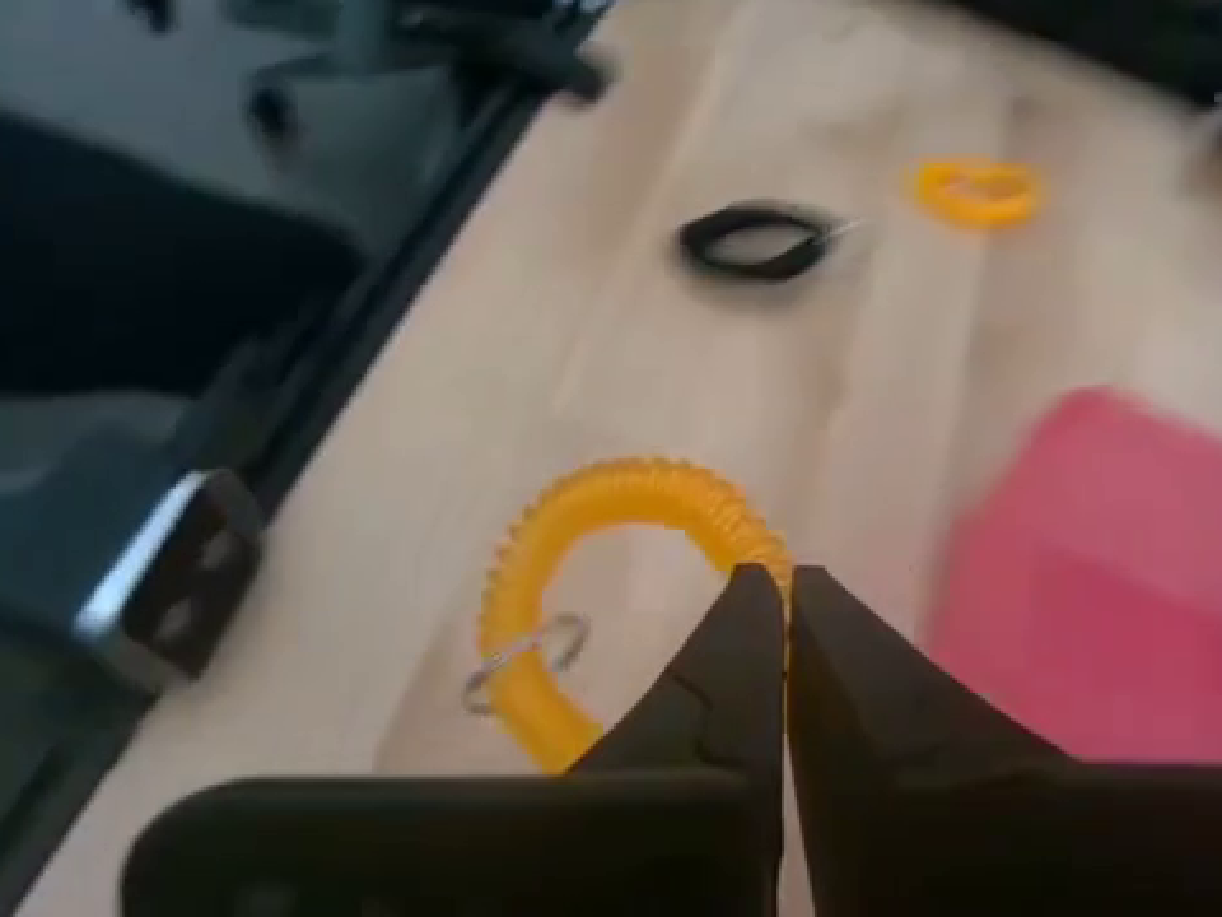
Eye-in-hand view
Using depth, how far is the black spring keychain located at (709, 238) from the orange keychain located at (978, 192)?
13.3cm

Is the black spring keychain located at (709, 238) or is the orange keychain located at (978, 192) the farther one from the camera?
The orange keychain

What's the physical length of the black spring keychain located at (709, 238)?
5.9cm

